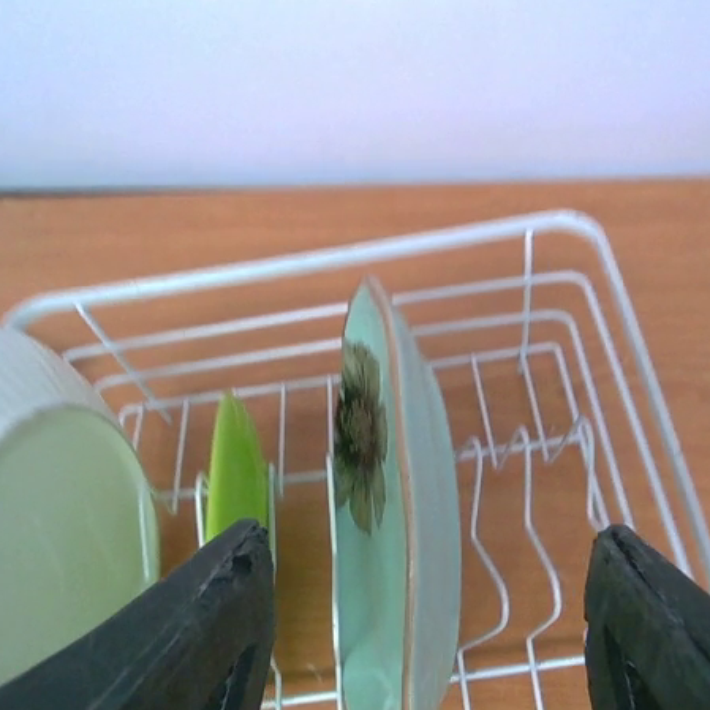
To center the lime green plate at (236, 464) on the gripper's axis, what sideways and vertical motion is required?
left by 7.4 centimetres, then down by 8.2 centimetres
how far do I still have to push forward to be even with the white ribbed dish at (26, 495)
9.9 centimetres
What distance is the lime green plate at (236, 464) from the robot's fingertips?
16.1 centimetres
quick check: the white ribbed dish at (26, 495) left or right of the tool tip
left
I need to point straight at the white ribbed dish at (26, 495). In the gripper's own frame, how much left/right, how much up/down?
left by 14.7 centimetres, then down by 8.3 centimetres
